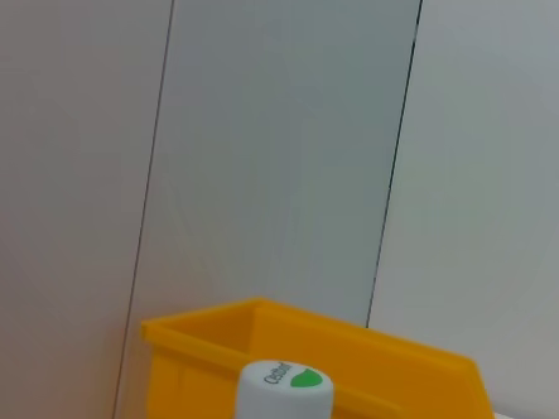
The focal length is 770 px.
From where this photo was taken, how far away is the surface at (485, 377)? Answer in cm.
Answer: 85.3 centimeters
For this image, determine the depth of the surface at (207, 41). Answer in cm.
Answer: 55.6 centimeters
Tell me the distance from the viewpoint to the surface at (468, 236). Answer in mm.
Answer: 852 millimeters
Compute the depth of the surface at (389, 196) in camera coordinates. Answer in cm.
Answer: 89.2 centimeters
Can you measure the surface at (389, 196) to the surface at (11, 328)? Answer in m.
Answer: 0.525 meters
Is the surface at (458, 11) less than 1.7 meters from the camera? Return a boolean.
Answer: true
